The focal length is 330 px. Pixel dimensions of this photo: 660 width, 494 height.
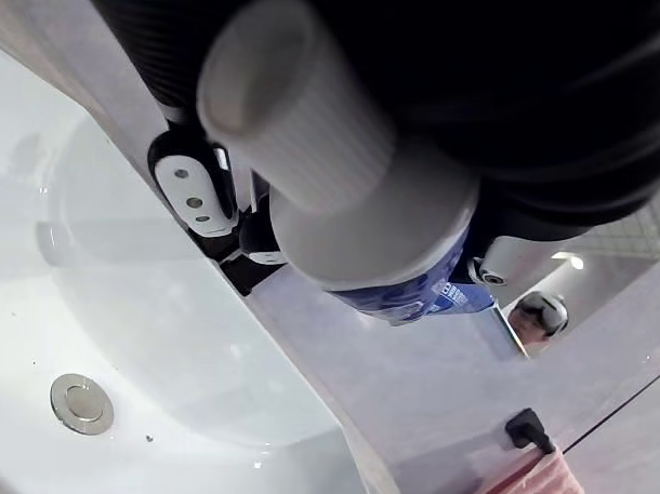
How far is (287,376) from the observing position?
33.8cm

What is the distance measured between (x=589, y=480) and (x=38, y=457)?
803 mm

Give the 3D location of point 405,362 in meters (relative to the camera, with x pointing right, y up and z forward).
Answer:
(0.114, -0.178, 0.483)

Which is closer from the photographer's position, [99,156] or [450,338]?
[99,156]

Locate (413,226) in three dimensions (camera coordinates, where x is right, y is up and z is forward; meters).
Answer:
(0.017, 0.004, 0.067)

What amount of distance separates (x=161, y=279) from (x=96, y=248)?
58 millimetres

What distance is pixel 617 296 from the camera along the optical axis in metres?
0.548

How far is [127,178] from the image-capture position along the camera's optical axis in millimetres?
305

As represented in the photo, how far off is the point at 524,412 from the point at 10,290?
67.4cm

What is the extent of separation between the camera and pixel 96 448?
23.7 cm

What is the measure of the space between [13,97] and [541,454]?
2.555 ft

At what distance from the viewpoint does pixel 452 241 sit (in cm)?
6.7

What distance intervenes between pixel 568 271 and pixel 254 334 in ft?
1.686

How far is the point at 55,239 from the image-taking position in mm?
282

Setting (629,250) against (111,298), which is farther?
(629,250)

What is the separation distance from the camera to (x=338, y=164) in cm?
6.2

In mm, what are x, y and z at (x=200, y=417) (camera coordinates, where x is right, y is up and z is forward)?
(-123, -163, 305)

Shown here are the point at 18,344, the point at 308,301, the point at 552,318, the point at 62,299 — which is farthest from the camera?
the point at 552,318

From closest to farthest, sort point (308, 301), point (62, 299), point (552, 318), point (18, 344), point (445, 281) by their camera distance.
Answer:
point (445, 281) < point (18, 344) < point (62, 299) < point (308, 301) < point (552, 318)

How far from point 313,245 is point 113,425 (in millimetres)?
287

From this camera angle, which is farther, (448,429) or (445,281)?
(448,429)

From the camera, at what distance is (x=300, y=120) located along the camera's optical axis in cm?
5.3

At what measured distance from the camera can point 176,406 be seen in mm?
300
